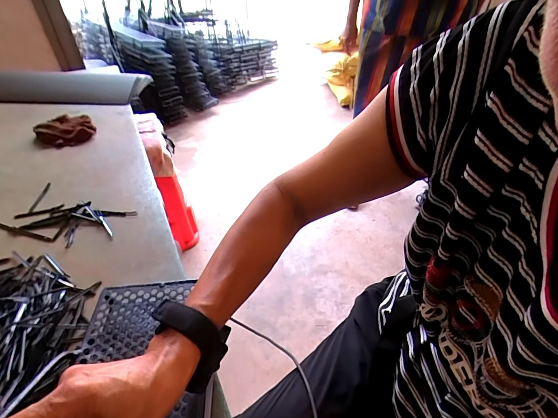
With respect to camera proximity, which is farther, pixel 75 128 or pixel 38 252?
pixel 75 128

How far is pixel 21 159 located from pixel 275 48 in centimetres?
201.5

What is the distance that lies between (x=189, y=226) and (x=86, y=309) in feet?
2.626

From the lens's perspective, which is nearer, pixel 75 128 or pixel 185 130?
pixel 75 128

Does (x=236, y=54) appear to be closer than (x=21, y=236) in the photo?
No

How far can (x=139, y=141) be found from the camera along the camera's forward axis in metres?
0.841

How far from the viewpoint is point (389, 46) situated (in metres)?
1.249

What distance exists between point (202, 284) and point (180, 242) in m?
0.994

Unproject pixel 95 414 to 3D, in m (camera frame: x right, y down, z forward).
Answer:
(-0.123, 0.138, 0.218)

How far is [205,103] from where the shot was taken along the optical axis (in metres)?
1.917

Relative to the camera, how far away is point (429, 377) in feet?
1.211

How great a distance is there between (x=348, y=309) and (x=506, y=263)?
96.8cm

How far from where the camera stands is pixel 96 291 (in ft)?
1.736

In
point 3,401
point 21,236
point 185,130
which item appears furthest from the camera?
point 185,130

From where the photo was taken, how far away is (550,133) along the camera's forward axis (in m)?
0.193

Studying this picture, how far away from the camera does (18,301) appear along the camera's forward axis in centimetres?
47.8

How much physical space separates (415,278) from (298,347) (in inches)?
30.63

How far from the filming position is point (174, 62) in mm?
1577

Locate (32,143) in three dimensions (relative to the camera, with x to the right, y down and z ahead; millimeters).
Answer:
(-630, -167, 827)

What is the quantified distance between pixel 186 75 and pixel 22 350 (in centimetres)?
154.3

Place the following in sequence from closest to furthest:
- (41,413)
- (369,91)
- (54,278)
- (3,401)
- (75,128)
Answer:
(41,413)
(3,401)
(54,278)
(75,128)
(369,91)

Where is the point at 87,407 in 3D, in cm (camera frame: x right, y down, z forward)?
(-12.7, 13.2, 21.5)

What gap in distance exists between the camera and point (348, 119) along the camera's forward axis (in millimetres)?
2135
